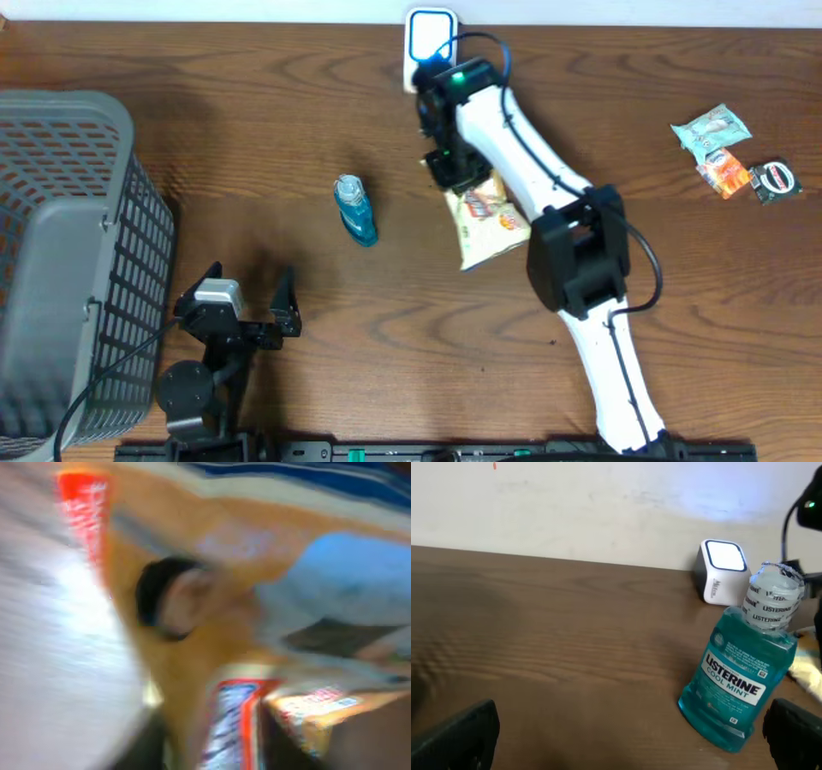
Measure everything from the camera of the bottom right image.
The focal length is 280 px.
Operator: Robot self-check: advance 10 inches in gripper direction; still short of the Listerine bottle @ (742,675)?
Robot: No
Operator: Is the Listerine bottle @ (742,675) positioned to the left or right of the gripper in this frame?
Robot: right
